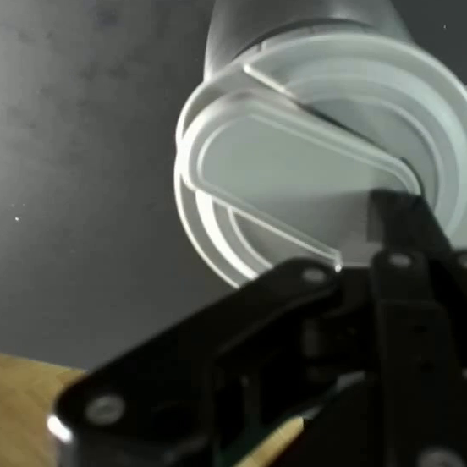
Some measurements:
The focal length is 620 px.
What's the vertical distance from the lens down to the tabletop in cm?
The camera is at 38.6 cm.
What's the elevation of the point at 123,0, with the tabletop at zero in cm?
Its height is 0.0 cm.
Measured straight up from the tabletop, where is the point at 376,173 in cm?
It's 24.0 cm up.
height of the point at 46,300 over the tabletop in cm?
Its height is 0.0 cm.
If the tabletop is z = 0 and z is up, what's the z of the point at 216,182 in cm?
It's 23.9 cm up.
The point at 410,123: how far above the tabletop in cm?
Its height is 23.8 cm.
